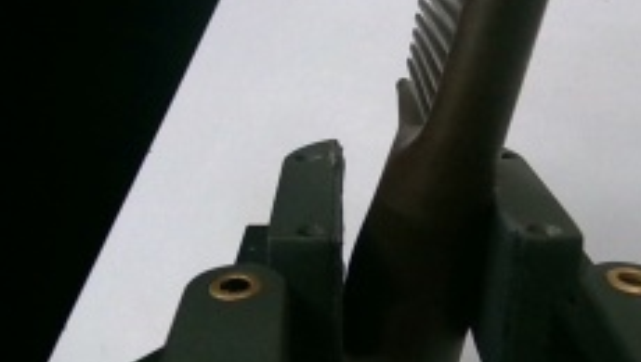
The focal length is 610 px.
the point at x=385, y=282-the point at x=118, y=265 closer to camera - The point at x=385, y=282.
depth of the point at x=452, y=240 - 9 cm.
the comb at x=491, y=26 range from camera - 8 cm.
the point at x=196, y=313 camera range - 7 cm.
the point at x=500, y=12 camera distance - 8 cm.
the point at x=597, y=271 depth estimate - 8 cm.
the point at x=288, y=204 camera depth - 9 cm.
